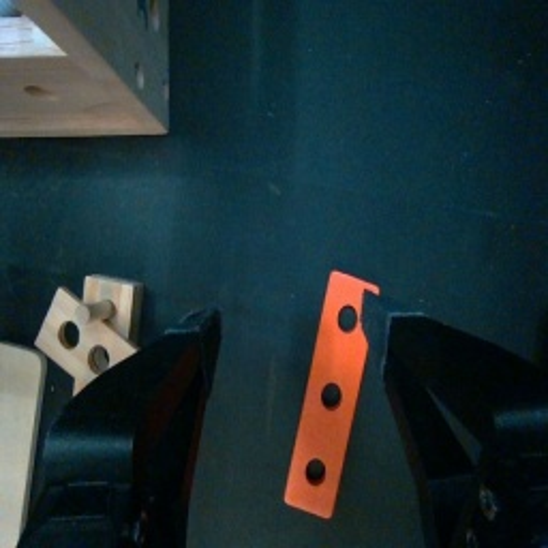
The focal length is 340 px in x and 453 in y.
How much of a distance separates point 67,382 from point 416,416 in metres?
0.198

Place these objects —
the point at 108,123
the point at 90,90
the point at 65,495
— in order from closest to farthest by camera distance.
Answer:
1. the point at 65,495
2. the point at 90,90
3. the point at 108,123

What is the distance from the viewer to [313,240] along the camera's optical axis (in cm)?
19.8

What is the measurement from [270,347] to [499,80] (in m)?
0.175

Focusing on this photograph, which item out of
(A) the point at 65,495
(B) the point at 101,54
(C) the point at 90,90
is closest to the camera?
(A) the point at 65,495

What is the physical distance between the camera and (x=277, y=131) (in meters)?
0.197

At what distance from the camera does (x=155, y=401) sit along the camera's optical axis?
3.11 inches

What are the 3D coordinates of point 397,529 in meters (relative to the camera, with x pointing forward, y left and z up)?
(0.198, -0.072, -0.115)

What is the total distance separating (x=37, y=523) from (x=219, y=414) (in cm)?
14.0

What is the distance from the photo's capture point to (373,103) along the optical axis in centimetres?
19.4

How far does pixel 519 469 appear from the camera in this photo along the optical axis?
6.9 centimetres

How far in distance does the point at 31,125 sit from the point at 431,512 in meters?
0.236

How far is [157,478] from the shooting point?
102 mm

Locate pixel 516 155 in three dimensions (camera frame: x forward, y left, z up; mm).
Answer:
(190, -138, 50)

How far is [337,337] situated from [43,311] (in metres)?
0.179

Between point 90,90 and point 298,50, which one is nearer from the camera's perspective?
point 90,90

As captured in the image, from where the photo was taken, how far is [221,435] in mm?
203

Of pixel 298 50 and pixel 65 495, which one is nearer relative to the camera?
pixel 65 495

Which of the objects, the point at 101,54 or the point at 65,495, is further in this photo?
the point at 101,54

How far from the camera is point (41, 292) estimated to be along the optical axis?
20.5 cm

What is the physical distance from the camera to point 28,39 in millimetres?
130

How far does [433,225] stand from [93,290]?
0.196 meters

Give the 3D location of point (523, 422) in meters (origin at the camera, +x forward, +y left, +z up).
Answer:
(0.071, -0.053, -0.024)
